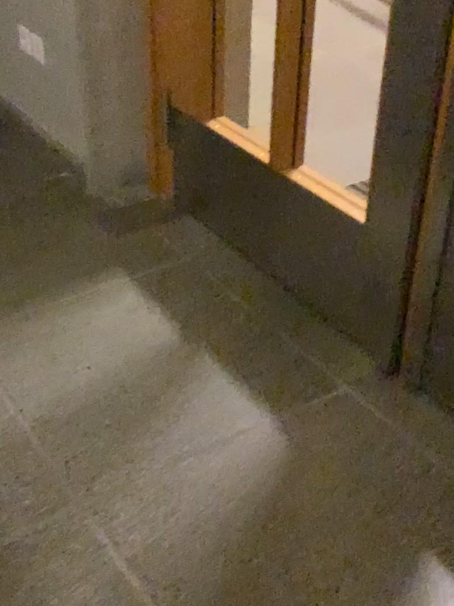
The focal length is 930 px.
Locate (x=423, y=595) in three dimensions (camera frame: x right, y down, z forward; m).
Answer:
(0.35, 0.52, 1.66)

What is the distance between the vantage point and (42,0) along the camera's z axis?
283cm

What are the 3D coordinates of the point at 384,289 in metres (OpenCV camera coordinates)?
(0.35, -0.03, 2.10)

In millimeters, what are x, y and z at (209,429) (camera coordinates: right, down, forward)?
(-39, 274, 2023)

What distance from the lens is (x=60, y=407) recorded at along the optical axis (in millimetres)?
2067

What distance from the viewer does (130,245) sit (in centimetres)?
269

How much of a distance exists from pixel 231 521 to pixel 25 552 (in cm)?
39

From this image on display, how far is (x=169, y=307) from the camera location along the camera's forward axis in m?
2.41

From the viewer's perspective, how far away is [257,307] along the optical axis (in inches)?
95.1

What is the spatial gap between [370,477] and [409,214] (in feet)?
1.82

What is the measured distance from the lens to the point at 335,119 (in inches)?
141

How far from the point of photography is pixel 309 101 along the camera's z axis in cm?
372

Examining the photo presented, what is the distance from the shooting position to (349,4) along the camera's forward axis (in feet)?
13.8

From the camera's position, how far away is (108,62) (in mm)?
2747
